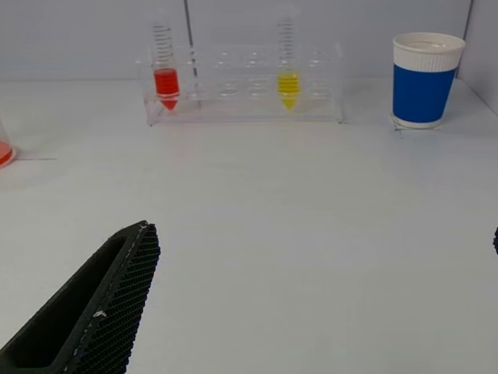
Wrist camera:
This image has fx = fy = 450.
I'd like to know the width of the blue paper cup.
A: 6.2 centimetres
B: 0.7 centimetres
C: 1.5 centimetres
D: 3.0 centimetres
A: 6.2 centimetres
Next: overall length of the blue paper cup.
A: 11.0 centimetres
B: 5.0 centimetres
A: 11.0 centimetres
